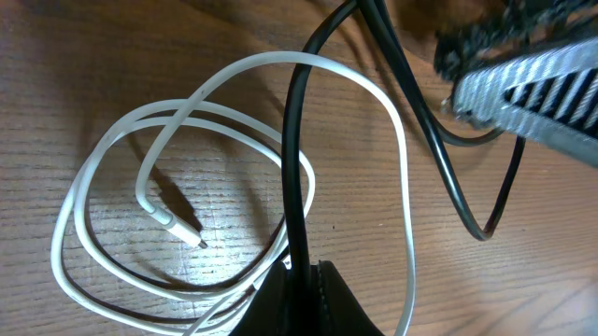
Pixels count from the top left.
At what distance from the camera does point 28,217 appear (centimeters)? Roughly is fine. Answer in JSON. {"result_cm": 10}
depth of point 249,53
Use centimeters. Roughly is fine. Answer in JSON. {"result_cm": 11}
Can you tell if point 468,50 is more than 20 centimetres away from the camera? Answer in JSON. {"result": false}
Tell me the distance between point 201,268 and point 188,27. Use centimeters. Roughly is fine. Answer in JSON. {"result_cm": 10}
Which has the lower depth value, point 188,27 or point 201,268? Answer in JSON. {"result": "point 188,27"}
